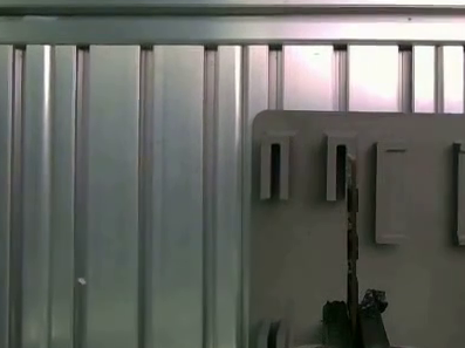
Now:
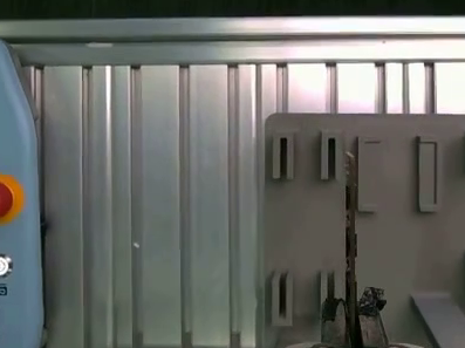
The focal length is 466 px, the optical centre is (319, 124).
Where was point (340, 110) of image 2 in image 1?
[352, 108]
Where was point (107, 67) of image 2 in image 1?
[45, 47]
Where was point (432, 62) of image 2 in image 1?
out of view
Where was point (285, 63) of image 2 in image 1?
[280, 45]
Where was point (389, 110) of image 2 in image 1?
[417, 109]
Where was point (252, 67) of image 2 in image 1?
[236, 49]
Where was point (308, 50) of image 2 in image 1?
[311, 28]
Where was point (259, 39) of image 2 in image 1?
[247, 13]
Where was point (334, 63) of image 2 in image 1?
[345, 46]
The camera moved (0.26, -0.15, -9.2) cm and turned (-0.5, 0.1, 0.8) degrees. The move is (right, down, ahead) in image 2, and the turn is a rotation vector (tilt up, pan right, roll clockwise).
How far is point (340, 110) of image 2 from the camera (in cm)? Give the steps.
Same point in image 1: (352, 108)
Lens distortion: small
Without the rotation = (352, 108) rotated by (0.5, -0.1, -0.8) degrees = (351, 103)
Parallax in x = 351 - 340 = 11 px
Pixels from centre = 351 - 319 = 32 px
Depth = (focal length * move right - pixels from centre * move ahead) / parallax = (466 * 0.26 - 32 * (-9.2)) / 11 = (121.16 - (-294.4)) / 11 = 415.56 / 11 = 37.8 cm
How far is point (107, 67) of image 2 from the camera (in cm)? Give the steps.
Same point in image 1: (45, 47)
Lens distortion: small
Without the rotation = (45, 47) rotated by (0.5, -0.1, -0.8) degrees = (42, 47)
Parallax in x = 42 - 107 = -65 px
Pixels from centre = 42 - 319 = -277 px
Depth = (focal length * move right - pixels from centre * move ahead) / parallax = (466 * 0.26 - (-277) * (-9.2)) / (-65) = (121.16 - 2548.4) / (-65) = -2427.24 / (-65) = 37.3 cm
